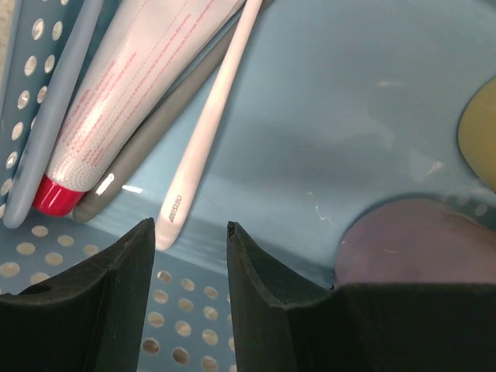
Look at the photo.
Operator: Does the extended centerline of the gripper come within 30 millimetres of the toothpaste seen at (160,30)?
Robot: no
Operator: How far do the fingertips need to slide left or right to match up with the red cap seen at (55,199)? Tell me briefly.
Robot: Something like 67 millimetres to the left.
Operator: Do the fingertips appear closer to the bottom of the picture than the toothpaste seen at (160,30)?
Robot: Yes.
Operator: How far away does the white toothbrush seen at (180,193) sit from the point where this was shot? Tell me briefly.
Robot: 191 millimetres.
